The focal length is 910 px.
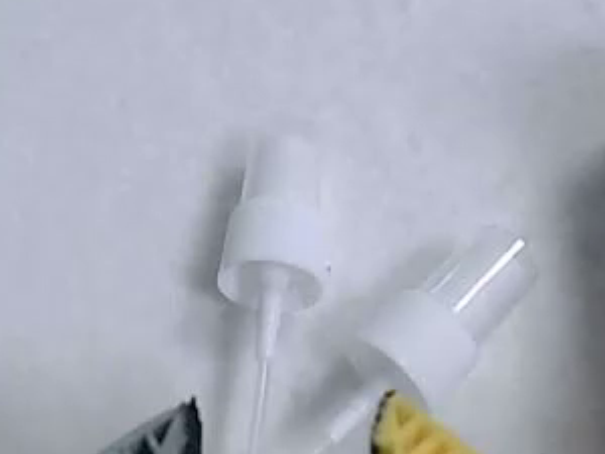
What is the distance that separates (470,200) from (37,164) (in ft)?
0.386

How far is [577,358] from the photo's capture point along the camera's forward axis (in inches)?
8.82

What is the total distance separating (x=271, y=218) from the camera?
208 millimetres

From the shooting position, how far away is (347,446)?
215 mm

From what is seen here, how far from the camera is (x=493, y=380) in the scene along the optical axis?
0.728 feet

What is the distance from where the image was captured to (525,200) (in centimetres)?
24.3

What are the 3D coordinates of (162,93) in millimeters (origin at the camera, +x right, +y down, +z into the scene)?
(-40, -37, 259)

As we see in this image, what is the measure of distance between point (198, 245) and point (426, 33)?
0.290 ft

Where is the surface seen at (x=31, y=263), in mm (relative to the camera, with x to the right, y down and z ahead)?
(-71, 9, 236)

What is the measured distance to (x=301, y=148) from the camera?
23.2 centimetres

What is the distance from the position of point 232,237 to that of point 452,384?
6.0cm

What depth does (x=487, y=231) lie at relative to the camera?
0.219 meters

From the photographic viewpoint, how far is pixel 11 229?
24.2cm

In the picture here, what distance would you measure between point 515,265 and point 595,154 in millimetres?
52

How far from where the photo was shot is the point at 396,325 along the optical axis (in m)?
0.191

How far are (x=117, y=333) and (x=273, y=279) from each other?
0.046m

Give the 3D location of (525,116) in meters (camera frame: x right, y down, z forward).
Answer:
(0.059, -0.029, 0.249)

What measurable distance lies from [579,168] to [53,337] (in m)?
0.143
